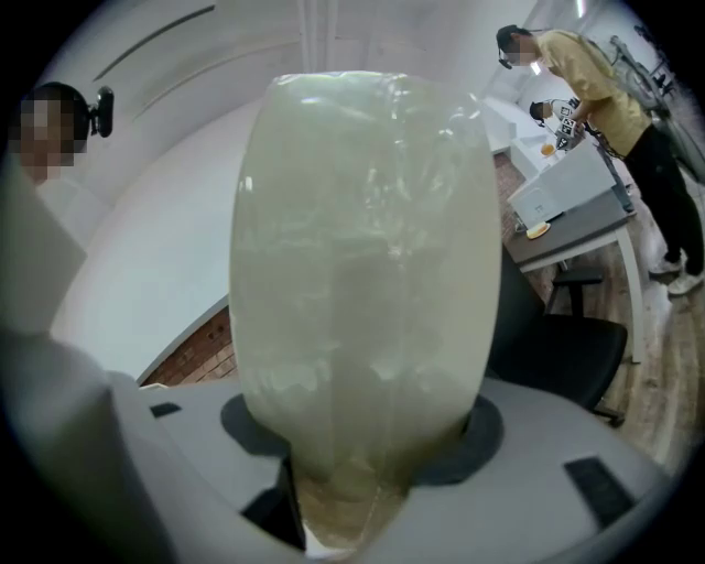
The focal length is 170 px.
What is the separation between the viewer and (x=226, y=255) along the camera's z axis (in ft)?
2.014

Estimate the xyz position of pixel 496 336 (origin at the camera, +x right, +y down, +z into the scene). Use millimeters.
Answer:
(620, 241, 593)

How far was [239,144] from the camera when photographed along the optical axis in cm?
76.1

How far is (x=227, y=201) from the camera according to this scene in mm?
666

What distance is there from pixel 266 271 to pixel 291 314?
0.051ft

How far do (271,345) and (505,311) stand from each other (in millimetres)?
897

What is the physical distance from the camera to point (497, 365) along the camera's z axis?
0.565 meters

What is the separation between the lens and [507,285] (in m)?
0.618

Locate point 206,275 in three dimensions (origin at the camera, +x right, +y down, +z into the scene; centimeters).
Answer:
(-66.0, -2.8, 58.5)

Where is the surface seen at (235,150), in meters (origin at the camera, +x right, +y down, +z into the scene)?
(-0.771, -0.838, 0.747)

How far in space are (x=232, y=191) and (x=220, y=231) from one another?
0.244 m

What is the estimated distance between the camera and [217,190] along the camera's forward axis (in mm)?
673

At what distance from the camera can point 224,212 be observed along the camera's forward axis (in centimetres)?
65.2

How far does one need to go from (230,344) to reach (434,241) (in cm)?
94.3

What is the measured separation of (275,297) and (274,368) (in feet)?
0.085

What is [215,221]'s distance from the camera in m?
0.637

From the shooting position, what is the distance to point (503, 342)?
0.575 meters
